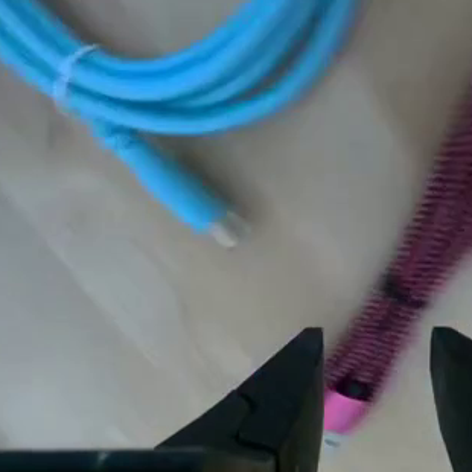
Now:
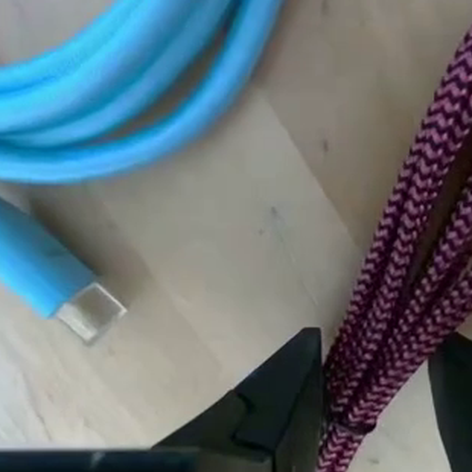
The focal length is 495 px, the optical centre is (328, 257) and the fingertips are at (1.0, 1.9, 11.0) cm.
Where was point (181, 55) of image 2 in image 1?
[288, 41]
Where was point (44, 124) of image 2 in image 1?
[197, 94]
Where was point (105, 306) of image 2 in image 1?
[238, 228]
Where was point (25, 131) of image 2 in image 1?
[179, 99]
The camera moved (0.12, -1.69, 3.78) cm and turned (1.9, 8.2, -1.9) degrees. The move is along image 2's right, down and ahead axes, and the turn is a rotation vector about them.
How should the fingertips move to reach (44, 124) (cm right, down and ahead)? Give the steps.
Same point in image 1: (197, 94)
Lens distortion: small
Corrected for the turn = (197, 94) rotated by (-1.9, -8.2, 1.9) degrees = (125, 99)
Disparity in x = 125 - 44 = 81 px
Pixels from centre = 125 - 328 = -203 px
Depth = (focal length * move right - pixels from centre * move ahead) / disparity = (495 * 0.12 - (-203) * 3.78) / 81 = (59.4 - (-767.34)) / 81 = 826.74 / 81 = 10.2 cm
Right of the camera = (x - centre x) * depth / focal length = (44 - 328) * 10.2 / 495 = -5.9 cm
Down from the camera = (y - centre y) * depth / focal length = (124 - 257) * 10.2 / 495 = -2.7 cm
From the fingertips = (right, down, depth) - fingertips = (-5.9, -2.7, 10.2) - (1.0, 1.9, 11.0) = (-6.9, -4.6, -0.8) cm
Between the fingers? no
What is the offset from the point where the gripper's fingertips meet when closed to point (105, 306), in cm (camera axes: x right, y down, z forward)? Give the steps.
Same point in image 1: (238, 228)
Lens distortion: small
Corrected for the turn = (238, 228) rotated by (-1.9, -8.2, 1.9) degrees = (163, 239)
Disparity in y = 239 - 306 = -67 px
Pixels from centre = 239 - 257 = -18 px
Depth = (focal length * move down - pixels from centre * move ahead) / disparity = (495 * (-1.69) - (-18) * 3.78) / (-67) = (-836.55 - (-68.04)) / (-67) = -768.51 / (-67) = 11.5 cm
Right of the camera = (x - centre x) * depth / focal length = (105 - 328) * 11.5 / 495 = -5.2 cm
Down from the camera = (y - centre y) * depth / focal length = (306 - 257) * 11.5 / 495 = 1.1 cm
From the fingertips = (right, down, depth) - fingertips = (-5.2, 1.1, 11.5) - (1.0, 1.9, 11.0) = (-6.2, -0.8, 0.5) cm
Between the fingers? no
